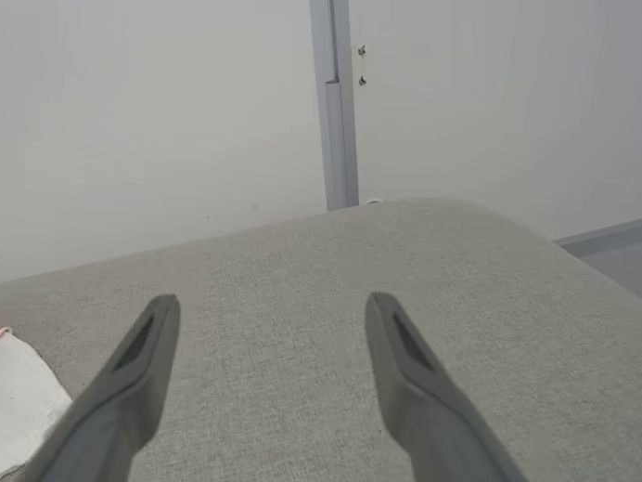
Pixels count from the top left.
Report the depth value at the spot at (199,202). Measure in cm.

~56.7 cm

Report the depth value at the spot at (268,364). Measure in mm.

~270 mm

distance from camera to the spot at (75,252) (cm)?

~53.4 cm

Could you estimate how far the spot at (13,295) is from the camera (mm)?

~361 mm

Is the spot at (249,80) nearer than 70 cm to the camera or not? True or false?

true

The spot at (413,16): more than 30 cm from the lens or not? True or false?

true

